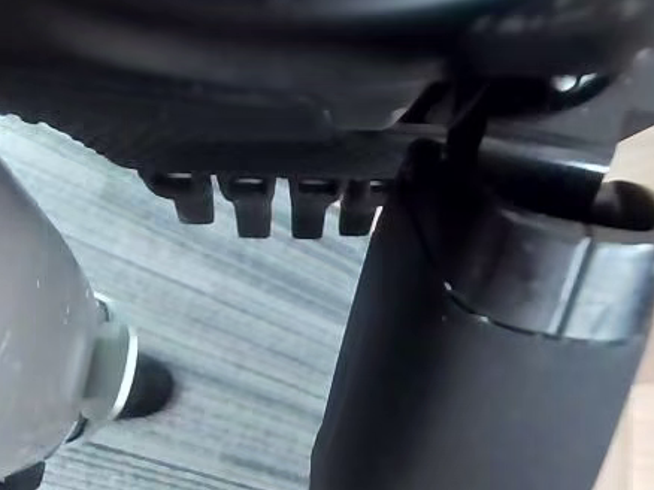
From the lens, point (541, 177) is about 4.7 cm away.
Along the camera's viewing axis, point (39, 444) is 12.9 cm out.
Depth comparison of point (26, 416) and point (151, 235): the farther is point (151, 235).
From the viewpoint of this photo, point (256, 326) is 53.5 cm away.
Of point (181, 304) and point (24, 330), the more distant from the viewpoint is point (181, 304).
